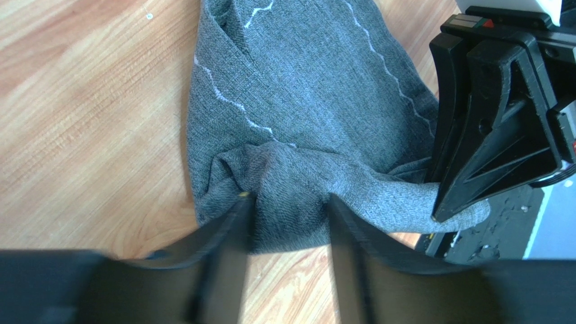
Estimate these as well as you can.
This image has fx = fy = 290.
The spot at (150, 159) lies at roughly 15 centimeters from the camera.
The camera is separated from the spot at (414, 90) by 24 centimeters.
Seen from the camera, the spot at (105, 206) lies at a depth of 14 centimeters.
Of the spot at (387, 159) and the spot at (381, 196), the one nearer the lens is the spot at (381, 196).
